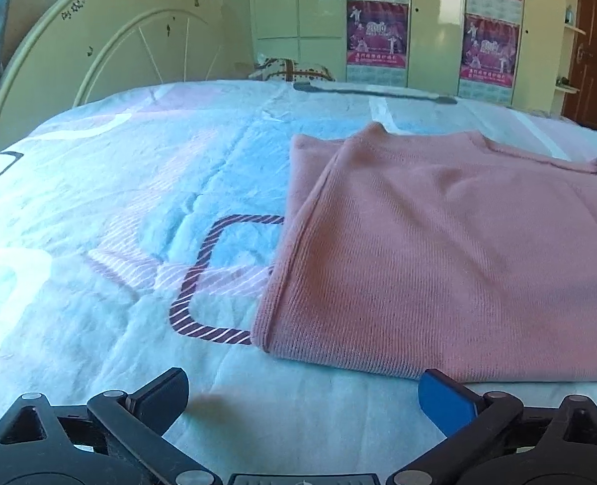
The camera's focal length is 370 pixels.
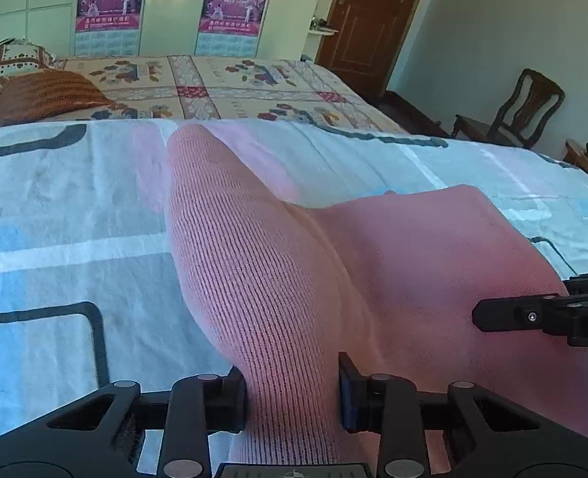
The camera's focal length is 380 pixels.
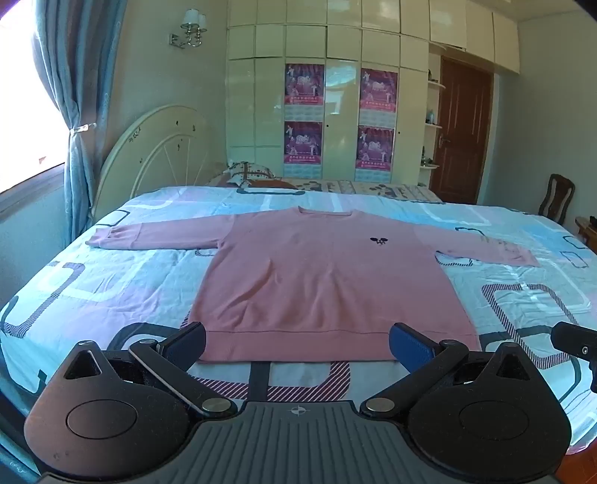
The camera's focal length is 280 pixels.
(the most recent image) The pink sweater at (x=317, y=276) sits 53 cm from the camera.
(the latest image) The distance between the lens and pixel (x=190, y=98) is 170 cm.
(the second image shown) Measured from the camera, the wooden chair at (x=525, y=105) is 219 cm away.
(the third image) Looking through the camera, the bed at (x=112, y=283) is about 47 cm away.
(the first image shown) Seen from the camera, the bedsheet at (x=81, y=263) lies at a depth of 21 cm.
